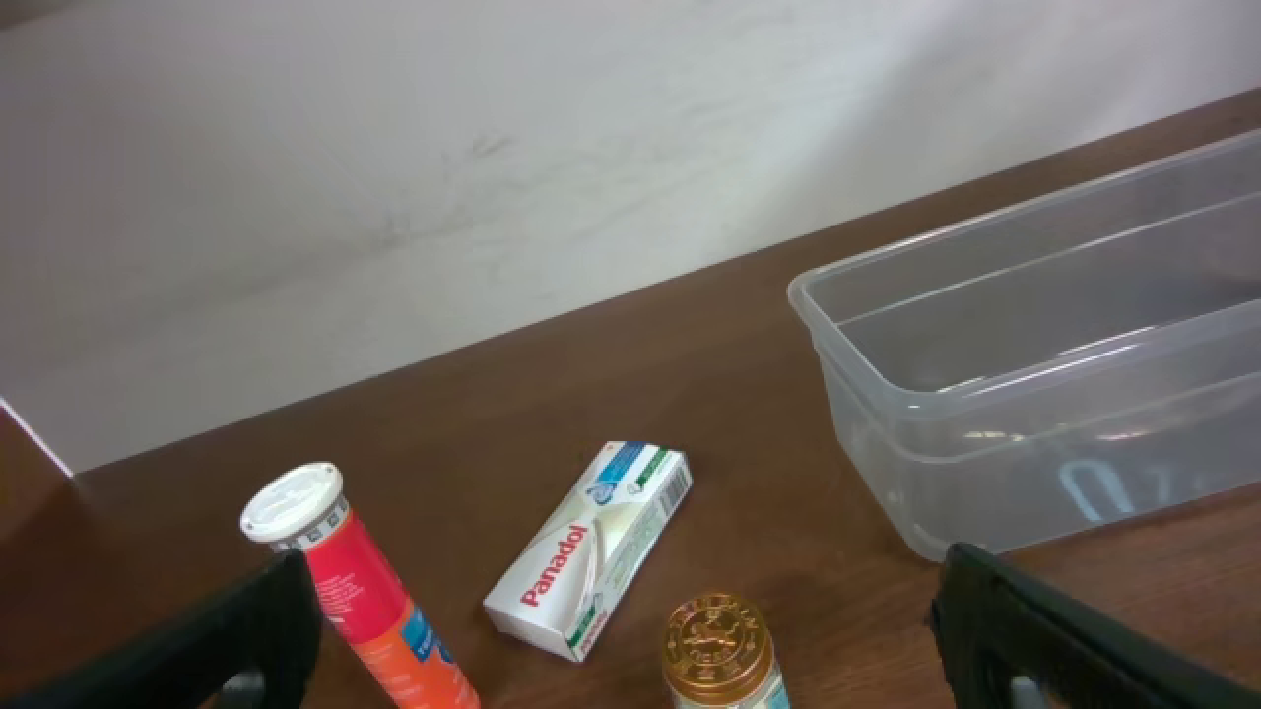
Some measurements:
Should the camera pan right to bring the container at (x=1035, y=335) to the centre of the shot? yes
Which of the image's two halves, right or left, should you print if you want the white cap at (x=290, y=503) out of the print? right
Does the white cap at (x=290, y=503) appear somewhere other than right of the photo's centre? yes
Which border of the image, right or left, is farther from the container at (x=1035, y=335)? left
